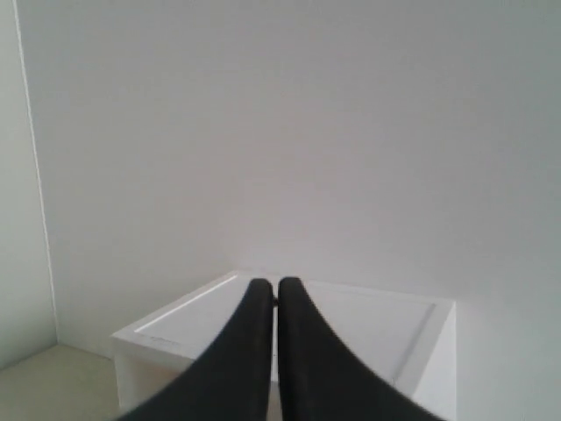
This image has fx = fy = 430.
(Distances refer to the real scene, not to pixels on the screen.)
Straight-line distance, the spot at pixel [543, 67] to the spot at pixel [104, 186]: 75.7 cm.
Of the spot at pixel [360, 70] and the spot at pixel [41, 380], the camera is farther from the spot at pixel [41, 380].
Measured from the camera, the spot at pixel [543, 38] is 44.2 cm away.
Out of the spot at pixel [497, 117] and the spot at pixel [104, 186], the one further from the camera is the spot at pixel [104, 186].
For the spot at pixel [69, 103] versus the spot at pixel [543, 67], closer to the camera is the spot at pixel [543, 67].
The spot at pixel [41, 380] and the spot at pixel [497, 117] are 97.0 cm apart.
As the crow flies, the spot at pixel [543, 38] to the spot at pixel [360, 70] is 19.6 cm.
